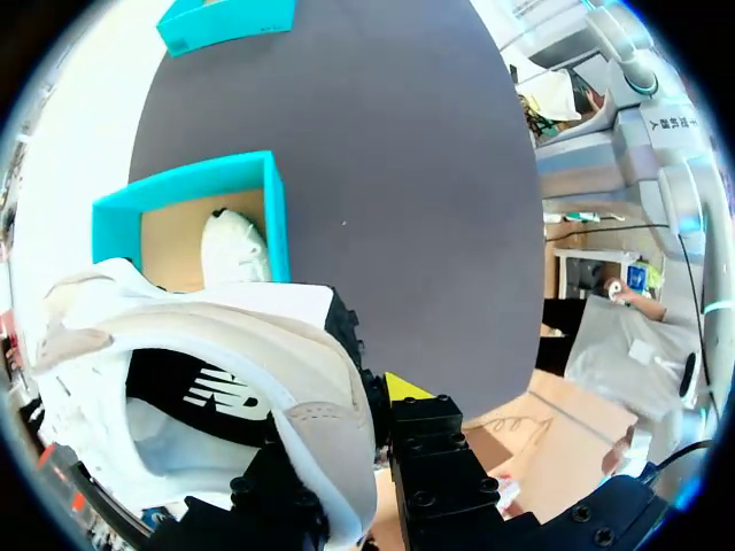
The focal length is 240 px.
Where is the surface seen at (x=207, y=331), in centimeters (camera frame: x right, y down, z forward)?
(-5.3, 1.7, 6.8)

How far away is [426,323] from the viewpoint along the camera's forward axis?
0.462 m

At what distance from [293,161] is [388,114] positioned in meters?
0.207

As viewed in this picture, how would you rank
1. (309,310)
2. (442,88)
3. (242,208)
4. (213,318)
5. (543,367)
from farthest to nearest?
(543,367), (442,88), (242,208), (309,310), (213,318)

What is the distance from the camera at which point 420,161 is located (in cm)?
41.6

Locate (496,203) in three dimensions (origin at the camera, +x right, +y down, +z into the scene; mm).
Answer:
(296, -175, 473)

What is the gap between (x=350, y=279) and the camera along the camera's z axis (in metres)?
0.413

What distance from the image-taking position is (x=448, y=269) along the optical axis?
0.459 m

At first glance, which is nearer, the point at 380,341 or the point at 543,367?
the point at 380,341

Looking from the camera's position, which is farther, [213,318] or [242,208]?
[242,208]

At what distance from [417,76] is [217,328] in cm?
59.1

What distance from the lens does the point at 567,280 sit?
4.850ft

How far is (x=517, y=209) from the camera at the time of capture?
0.492 meters

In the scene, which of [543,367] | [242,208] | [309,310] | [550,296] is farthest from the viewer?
[550,296]

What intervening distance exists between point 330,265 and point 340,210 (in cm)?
9.4

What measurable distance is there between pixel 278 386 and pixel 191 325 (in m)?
0.038

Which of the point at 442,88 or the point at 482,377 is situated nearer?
the point at 442,88

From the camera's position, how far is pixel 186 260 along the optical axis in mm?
329

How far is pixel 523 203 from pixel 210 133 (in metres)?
0.702

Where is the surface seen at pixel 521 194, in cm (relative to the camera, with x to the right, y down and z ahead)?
(39.3, -21.8, 49.2)

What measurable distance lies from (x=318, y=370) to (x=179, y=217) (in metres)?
0.410

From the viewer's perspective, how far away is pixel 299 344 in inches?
3.10

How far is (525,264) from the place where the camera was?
0.518 meters
